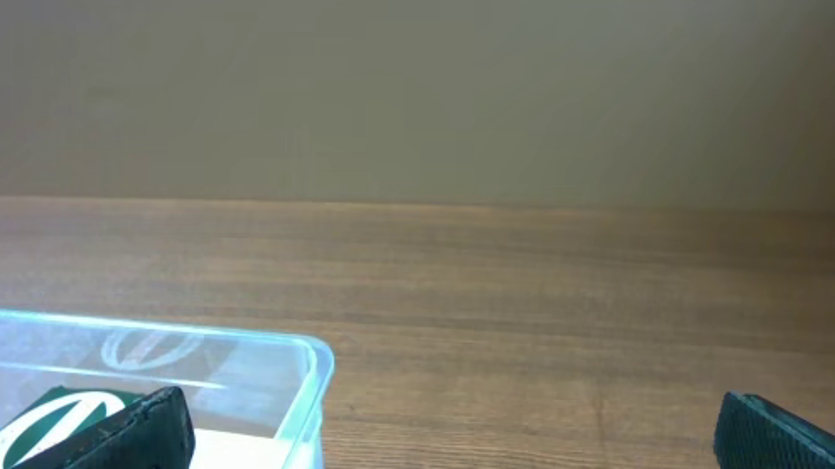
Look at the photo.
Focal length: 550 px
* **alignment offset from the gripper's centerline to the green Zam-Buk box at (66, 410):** 19.9 cm left, then 12.7 cm down.
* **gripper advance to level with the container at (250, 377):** 13.7 cm.
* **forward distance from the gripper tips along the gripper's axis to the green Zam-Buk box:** 12.9 cm.
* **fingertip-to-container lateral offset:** 10.7 cm left.
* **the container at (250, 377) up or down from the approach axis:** Down.
